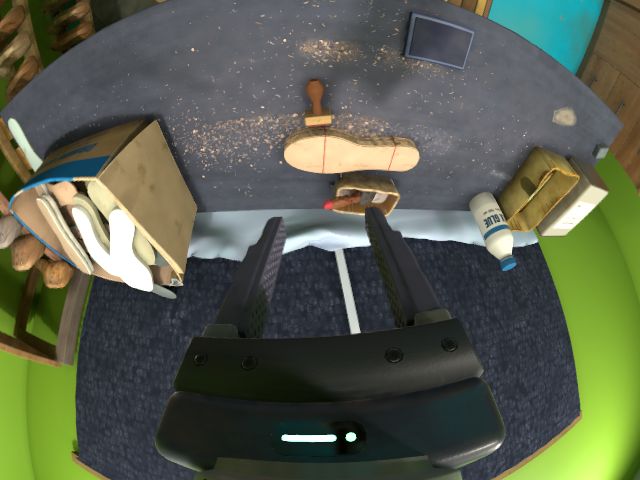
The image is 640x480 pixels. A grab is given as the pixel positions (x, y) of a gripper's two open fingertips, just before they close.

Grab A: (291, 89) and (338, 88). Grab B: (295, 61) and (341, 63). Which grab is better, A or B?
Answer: A

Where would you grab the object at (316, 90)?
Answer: [[301, 98], [328, 100]]

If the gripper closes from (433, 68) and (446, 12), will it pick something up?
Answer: Yes

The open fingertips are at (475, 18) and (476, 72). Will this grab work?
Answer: No

